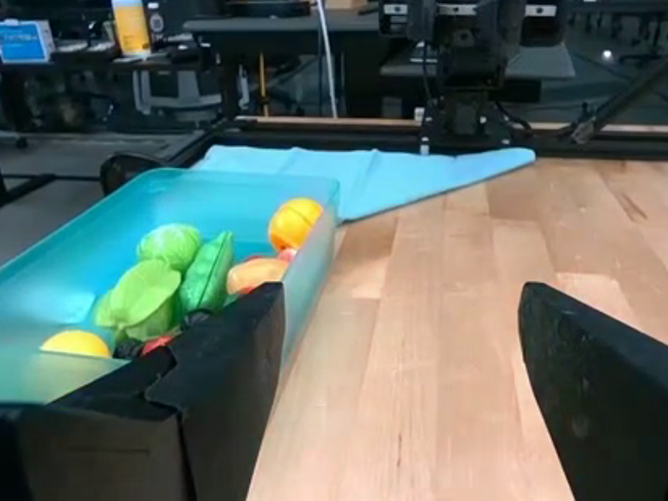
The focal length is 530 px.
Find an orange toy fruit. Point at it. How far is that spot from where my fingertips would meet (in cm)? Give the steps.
Where the fingertips would meet: at (406, 307), depth ≈ 11.0 cm
Orange toy fruit: at (300, 210), depth ≈ 43.6 cm
Forward = object depth - fingertip depth = 43.6 - 11.0 = 32.6 cm
Right of the fingertips ≈ -5.8 cm
Down from the fingertips ≈ -2.3 cm
Straight-line distance = √(forward² + right² + down²) = √(32.6² + (-5.8)² + (-2.3)²) = 33.2 cm
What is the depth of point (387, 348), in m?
0.35
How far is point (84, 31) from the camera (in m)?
2.29
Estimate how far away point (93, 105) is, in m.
3.57
